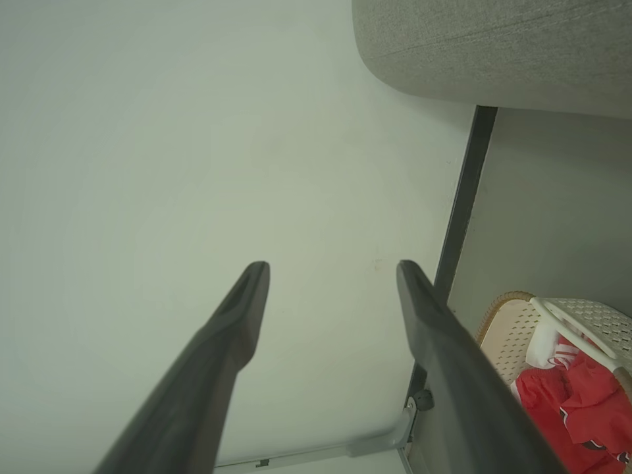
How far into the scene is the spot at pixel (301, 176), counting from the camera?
23.8 inches
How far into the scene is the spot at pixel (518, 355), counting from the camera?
18.4 inches
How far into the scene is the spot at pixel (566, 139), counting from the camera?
17.9 inches
